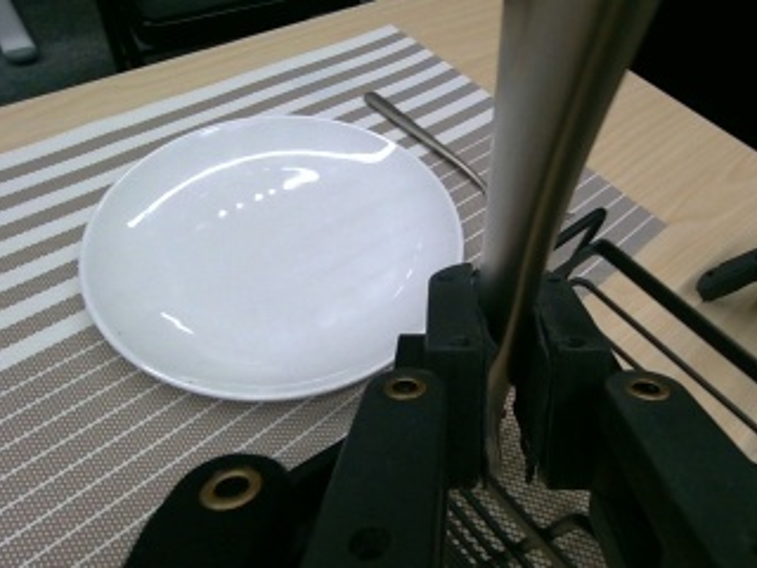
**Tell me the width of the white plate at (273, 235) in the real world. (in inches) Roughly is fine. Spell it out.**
eight inches

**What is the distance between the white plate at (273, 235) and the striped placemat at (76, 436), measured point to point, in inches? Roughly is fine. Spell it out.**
five inches

